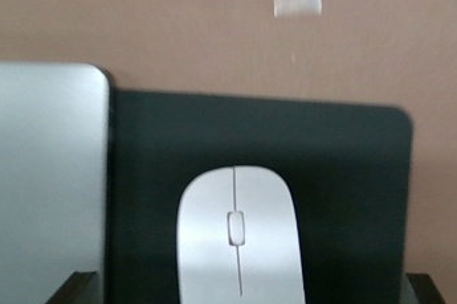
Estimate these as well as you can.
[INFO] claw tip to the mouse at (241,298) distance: 7.7 centimeters
